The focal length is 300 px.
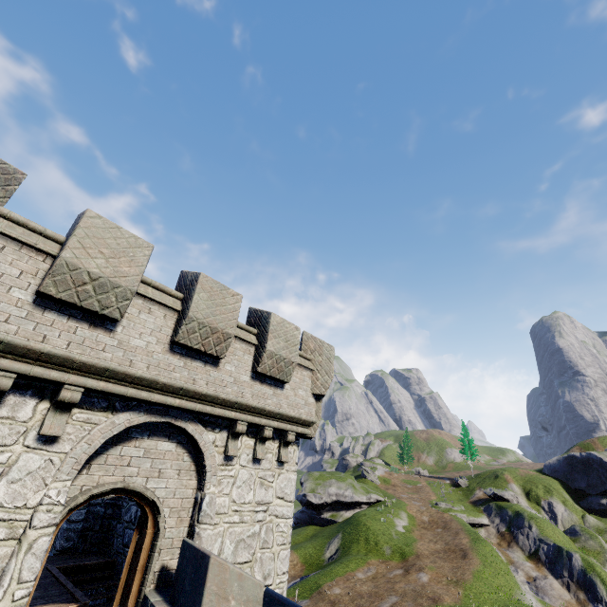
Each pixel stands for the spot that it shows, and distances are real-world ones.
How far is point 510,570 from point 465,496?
24595mm

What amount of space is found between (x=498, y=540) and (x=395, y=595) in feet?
80.8

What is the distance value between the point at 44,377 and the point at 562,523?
6753cm

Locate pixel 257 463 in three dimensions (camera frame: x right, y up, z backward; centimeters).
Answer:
(-130, -453, -860)

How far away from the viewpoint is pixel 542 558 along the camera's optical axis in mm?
35875

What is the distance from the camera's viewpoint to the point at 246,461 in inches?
328

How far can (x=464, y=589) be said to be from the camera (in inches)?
1068

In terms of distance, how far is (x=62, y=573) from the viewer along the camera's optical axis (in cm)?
957

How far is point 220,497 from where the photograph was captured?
7.52 metres

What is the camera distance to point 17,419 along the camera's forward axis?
5121 millimetres

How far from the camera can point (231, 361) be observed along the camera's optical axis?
8.18 m

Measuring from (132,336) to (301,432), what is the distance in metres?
5.93

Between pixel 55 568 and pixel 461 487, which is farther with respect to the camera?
pixel 461 487

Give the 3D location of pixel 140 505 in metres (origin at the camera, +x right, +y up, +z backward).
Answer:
(-3.57, -4.43, -6.66)

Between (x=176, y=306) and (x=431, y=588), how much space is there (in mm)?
35286

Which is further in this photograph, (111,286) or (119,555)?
(119,555)

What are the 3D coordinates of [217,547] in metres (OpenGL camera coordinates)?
(-2.03, -5.77, -7.17)

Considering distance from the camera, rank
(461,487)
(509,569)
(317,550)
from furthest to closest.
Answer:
(461,487) → (317,550) → (509,569)

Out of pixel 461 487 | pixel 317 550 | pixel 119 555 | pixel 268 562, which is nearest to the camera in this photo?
pixel 268 562

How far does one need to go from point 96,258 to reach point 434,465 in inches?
3504

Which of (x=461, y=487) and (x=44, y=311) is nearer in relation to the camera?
(x=44, y=311)

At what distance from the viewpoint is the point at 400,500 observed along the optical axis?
48094mm

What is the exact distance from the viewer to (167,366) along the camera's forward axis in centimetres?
680
